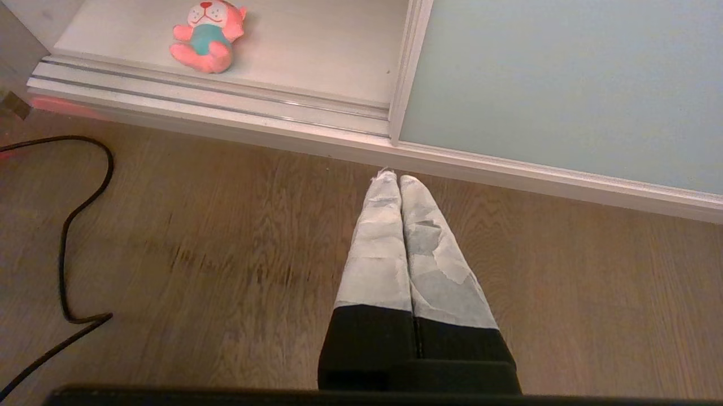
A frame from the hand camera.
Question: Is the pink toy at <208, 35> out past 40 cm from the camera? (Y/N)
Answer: Y

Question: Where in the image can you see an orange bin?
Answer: I'd need a view that shows the orange bin, and this one doesn't.

